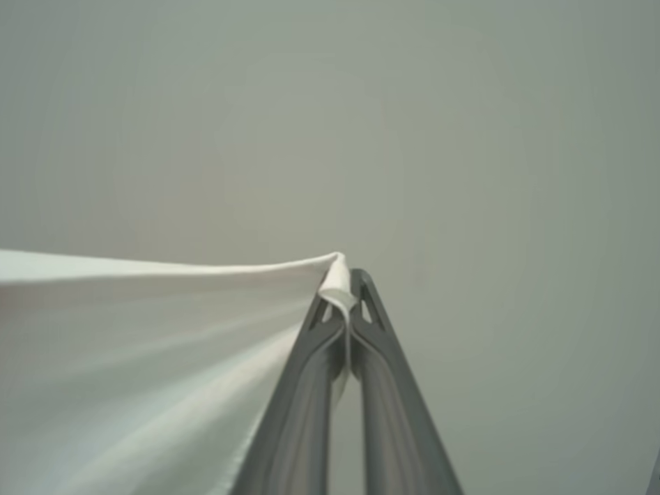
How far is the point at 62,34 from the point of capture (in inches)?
12.28

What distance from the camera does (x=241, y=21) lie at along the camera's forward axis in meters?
0.310

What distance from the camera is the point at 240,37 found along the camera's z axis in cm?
31.1

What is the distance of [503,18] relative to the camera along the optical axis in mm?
306

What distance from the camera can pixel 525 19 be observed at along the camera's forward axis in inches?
12.05

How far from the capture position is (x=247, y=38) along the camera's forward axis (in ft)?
1.020

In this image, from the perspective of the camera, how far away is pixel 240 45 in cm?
31.1
